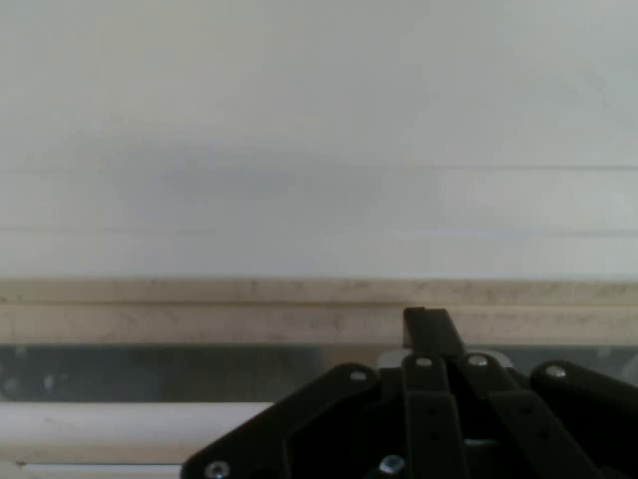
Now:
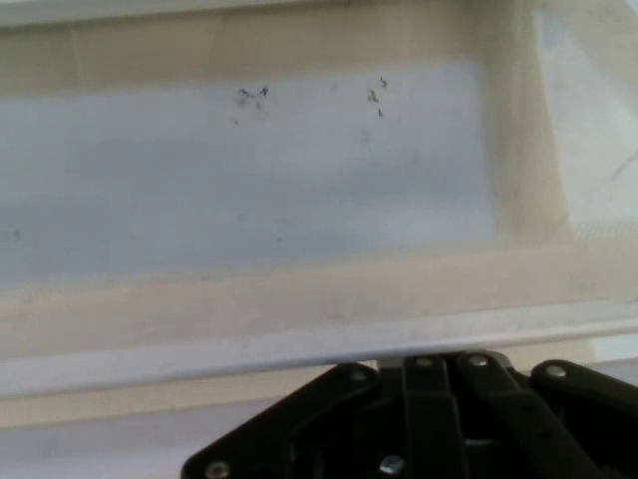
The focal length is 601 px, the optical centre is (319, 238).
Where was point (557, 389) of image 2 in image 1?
on the gripper
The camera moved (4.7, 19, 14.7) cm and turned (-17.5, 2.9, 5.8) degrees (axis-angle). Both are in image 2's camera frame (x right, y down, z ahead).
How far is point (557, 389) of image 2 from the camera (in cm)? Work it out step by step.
Match in image 1: it moves with the camera, so can't triangulate
Depth ≈ 12.8 cm
